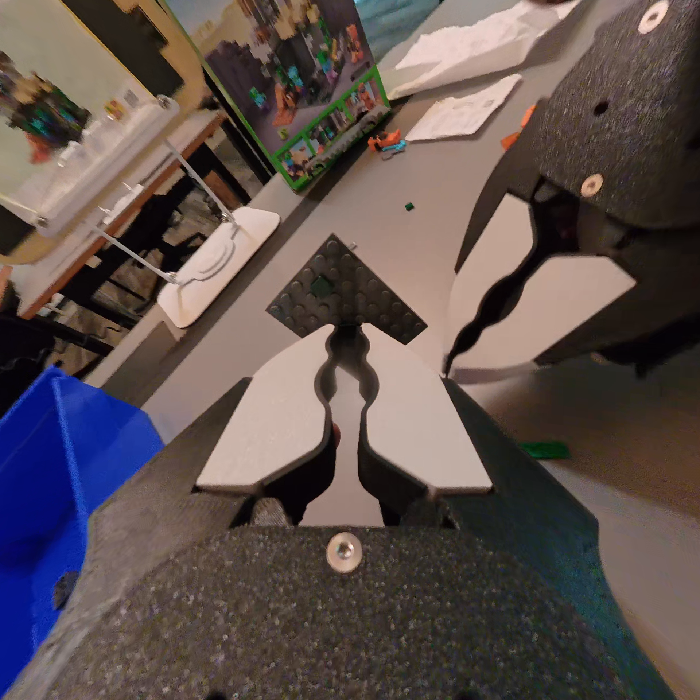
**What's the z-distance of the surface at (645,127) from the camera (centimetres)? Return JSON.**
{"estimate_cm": 8.4}

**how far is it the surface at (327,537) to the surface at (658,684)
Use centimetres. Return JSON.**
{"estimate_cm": 4.9}

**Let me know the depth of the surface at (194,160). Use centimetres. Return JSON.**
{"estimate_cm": 137.3}

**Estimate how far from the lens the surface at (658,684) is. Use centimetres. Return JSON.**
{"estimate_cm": 4.0}

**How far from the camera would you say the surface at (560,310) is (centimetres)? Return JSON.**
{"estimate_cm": 10.9}

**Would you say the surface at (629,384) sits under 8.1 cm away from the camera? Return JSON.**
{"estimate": false}

